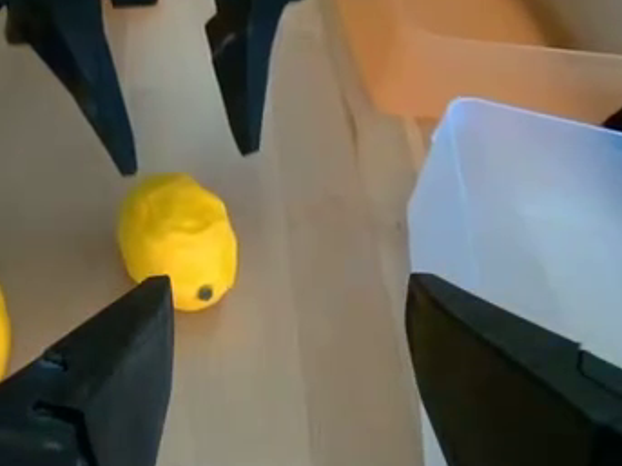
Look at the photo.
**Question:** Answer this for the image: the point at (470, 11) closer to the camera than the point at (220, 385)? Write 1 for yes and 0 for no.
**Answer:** 0

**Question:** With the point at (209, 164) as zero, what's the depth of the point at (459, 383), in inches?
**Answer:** approx. -9.1 inches

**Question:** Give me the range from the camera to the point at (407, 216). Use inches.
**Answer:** approx. 13.3 inches

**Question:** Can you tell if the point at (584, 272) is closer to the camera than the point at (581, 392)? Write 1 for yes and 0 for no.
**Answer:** 0

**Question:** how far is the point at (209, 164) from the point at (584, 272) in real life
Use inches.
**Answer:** approx. 8.5 inches

